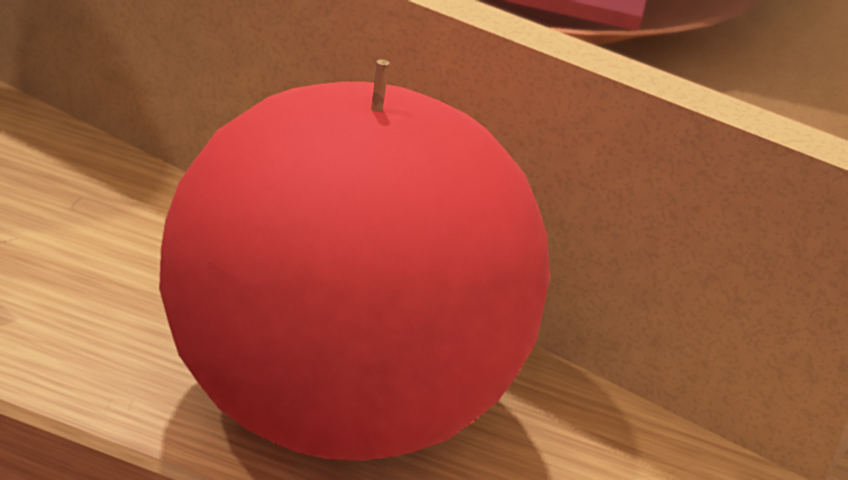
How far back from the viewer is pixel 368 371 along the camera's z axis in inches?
9.98

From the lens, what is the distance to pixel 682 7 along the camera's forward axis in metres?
0.526

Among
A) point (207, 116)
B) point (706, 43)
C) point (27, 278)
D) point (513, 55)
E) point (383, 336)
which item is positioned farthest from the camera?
point (706, 43)

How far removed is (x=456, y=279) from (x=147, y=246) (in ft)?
0.418

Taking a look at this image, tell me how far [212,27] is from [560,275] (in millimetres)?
116

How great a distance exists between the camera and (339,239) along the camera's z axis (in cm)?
25.0

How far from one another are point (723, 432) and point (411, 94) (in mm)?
111

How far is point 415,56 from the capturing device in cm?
32.9

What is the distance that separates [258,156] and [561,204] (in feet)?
0.289

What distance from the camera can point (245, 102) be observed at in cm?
36.7

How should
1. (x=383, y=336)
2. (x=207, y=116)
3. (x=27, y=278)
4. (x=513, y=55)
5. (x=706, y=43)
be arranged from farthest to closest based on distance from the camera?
(x=706, y=43), (x=207, y=116), (x=27, y=278), (x=513, y=55), (x=383, y=336)

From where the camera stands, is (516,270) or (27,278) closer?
(516,270)

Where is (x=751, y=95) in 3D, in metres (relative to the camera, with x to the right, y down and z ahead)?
(0.117, -0.052, 0.487)

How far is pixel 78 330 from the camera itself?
32.0 centimetres

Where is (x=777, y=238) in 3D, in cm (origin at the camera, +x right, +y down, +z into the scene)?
(7.6, 0.0, 29.2)

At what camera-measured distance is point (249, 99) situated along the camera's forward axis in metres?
0.366

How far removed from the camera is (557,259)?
32.7 centimetres

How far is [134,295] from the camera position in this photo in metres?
0.335

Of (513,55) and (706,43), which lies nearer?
(513,55)

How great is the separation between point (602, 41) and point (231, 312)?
0.269 meters

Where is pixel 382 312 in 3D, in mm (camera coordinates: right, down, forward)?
(-8, 13, 250)

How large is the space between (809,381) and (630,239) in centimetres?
5.1
